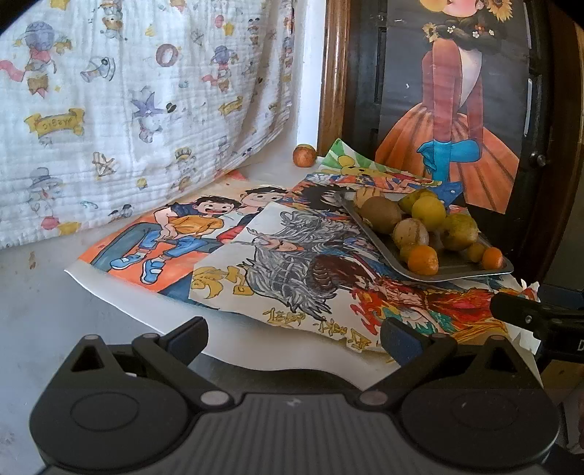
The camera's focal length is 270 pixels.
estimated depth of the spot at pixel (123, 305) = 20.6 cm
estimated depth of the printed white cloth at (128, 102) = 23.8 cm
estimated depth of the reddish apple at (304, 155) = 71.9 cm
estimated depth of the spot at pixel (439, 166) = 89.2 cm
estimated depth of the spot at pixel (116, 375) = 5.9 cm
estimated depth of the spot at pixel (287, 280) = 24.3 cm
